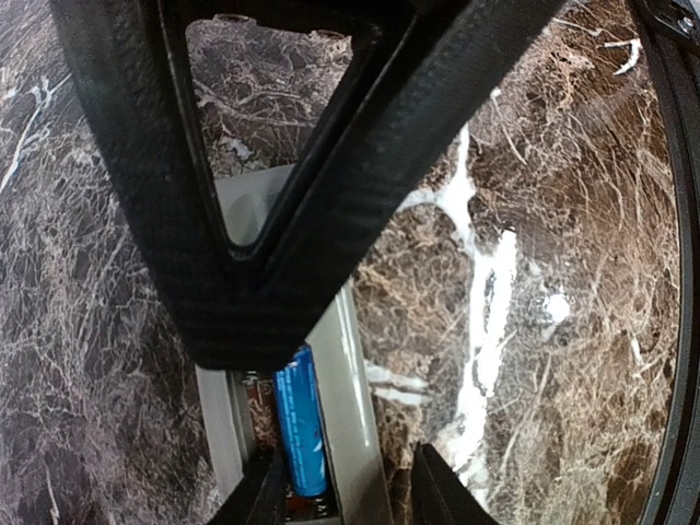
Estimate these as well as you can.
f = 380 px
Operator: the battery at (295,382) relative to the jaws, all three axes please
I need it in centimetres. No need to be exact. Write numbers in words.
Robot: Left by one centimetre; up by two centimetres; forward by one centimetre.
